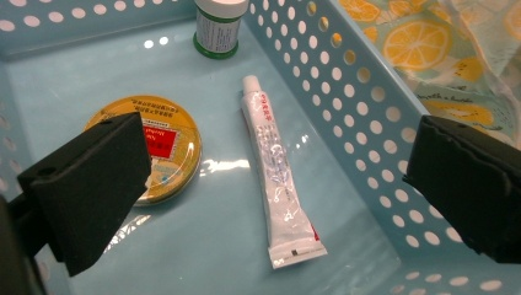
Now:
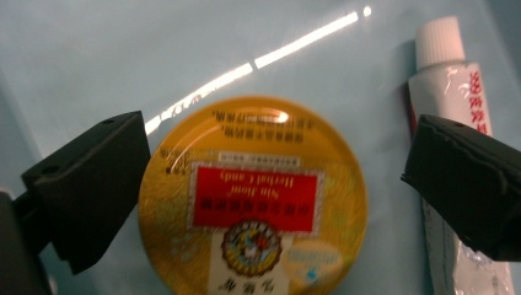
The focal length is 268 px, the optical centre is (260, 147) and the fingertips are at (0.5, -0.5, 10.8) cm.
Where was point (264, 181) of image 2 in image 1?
[149, 131]
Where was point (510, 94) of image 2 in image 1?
[299, 114]
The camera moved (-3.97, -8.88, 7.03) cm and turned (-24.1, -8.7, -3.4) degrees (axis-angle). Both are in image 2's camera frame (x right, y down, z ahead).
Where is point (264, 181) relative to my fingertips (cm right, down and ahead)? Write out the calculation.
In image 1: (149, 131)
Lens distortion: small
Without the rotation = (149, 131) rotated by (24.1, 8.7, 3.4) degrees = (189, 5)
Shift in y = 5 - 181 = -176 px
Pixels from centre = 5 - 147 = -142 px
Depth = (focal length · move down - pixels from centre · move ahead) / shift = (268 · (-8.88) - (-142) · 7.03) / (-176) = (-2379.84 - (-998.26)) / (-176) = -1381.58 / (-176) = 7.8 cm
Right of the camera = (x - centre x) · depth / focal length = (264 - 260) · 7.8 / 268 = 0.1 cm
Down from the camera = (y - centre y) · depth / focal length = (181 - 147) · 7.8 / 268 = 1.0 cm
Offset = (right, down, depth) - fingertips = (0.1, 1.0, 7.8) - (0.5, -0.5, 10.8) = (-0.4, 1.5, -3.0) cm
If I closed now, would that point be between the fingertips? maybe
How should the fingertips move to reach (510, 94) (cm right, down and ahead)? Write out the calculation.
In image 1: (299, 114)
Lens distortion: small
Without the rotation = (299, 114) rotated by (24.1, 8.7, 3.4) degrees = (359, -15)
Shift in x = 359 - 510 = -151 px
Pixels from centre = 359 - 260 = 99 px
Depth = (focal length · move right - pixels from centre · move ahead) / shift = (268 · (-3.97) - 99 · 7.03) / (-151) = (-1063.96 - 695.97) / (-151) = -1759.93 / (-151) = 11.7 cm
Right of the camera = (x - centre x) · depth / focal length = (510 - 260) · 11.7 / 268 = 10.9 cm
Down from the camera = (y - centre y) · depth / focal length = (94 - 147) · 11.7 / 268 = -2.3 cm
Offset = (right, down, depth) - fingertips = (10.9, -2.3, 11.7) - (0.5, -0.5, 10.8) = (10.4, -1.8, 0.9) cm
If I closed now, would that point be between the fingertips? no
